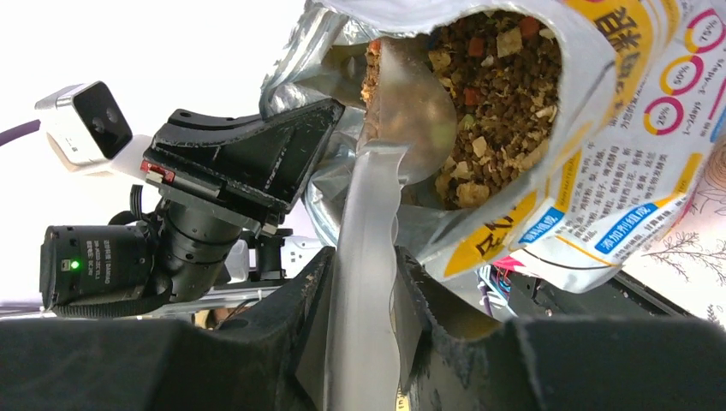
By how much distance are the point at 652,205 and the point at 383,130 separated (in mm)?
154

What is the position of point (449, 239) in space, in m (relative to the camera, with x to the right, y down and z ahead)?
(0.044, 0.016, 0.199)

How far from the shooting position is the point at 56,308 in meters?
0.240

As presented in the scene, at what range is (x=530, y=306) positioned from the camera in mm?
462

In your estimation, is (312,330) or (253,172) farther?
(253,172)

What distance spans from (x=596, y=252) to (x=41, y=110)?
0.336 metres

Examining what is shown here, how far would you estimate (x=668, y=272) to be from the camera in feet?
0.954

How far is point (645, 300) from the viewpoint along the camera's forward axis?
311 millimetres

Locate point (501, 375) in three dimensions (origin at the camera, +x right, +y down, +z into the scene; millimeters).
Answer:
(13, 17, 37)

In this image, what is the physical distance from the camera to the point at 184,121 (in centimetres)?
26.1

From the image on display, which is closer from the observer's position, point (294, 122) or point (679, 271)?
point (294, 122)

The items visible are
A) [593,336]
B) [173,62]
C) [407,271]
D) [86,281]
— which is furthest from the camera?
[173,62]

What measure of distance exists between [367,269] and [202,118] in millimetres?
206

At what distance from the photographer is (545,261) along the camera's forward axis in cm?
23.4

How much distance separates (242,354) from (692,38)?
8.56 inches

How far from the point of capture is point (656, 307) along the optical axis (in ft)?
0.992

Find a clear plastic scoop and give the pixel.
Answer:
(368, 214)

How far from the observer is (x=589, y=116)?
0.402 feet
